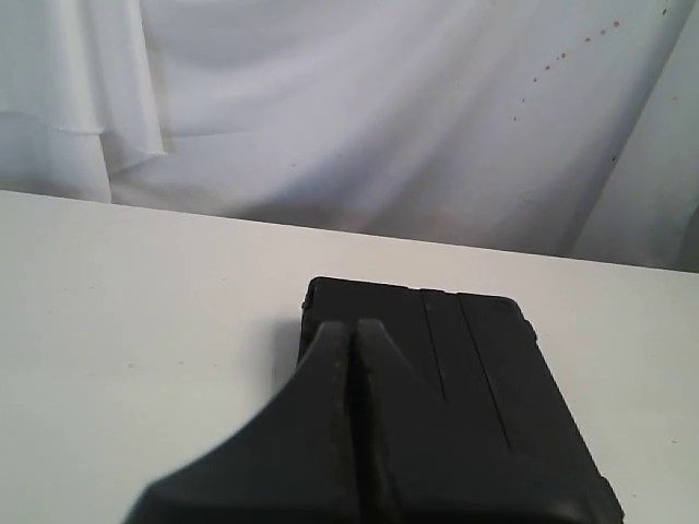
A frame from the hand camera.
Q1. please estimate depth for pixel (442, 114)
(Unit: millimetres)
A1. 860 millimetres.

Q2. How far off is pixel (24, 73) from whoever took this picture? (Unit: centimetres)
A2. 75.1 centimetres.

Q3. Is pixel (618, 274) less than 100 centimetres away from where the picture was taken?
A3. Yes.

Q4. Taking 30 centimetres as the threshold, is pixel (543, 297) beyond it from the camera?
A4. Yes.

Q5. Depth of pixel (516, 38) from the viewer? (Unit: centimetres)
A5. 81.7 centimetres.

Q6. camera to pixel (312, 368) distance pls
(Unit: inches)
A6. 3.7 inches.

